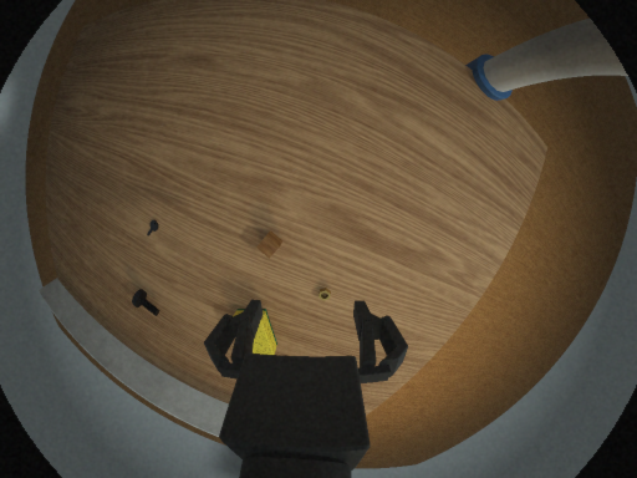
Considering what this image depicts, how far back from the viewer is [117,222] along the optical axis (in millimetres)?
356

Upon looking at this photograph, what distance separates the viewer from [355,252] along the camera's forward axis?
0.35 metres

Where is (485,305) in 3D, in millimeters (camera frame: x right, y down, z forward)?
(1158, 461, 1148)

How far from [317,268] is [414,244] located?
169 mm

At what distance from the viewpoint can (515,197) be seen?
0.983 ft

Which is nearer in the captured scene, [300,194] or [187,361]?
[300,194]

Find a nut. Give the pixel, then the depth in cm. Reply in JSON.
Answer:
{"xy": [325, 296], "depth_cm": 37.6}

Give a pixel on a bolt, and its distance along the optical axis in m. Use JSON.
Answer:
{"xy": [141, 300], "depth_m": 0.386}

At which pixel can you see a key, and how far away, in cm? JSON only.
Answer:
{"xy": [153, 227], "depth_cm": 35.1}

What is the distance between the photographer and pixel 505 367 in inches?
56.05

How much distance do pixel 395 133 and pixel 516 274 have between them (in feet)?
5.08

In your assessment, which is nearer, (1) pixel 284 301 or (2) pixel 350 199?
(2) pixel 350 199

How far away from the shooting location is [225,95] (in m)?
0.28

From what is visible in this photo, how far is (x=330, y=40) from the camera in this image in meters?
0.24

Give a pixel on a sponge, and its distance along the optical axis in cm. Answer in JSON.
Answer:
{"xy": [264, 335], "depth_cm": 37.4}

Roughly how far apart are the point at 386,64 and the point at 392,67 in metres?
0.01

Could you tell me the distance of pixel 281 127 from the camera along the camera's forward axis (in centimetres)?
29.2

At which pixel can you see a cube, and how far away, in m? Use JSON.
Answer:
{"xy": [269, 244], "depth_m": 0.325}

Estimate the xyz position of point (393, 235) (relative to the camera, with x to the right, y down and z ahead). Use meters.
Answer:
(0.122, -0.005, 0.339)

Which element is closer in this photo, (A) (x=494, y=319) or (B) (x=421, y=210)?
(B) (x=421, y=210)

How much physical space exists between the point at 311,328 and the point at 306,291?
8.7cm

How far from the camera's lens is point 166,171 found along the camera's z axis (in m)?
0.32
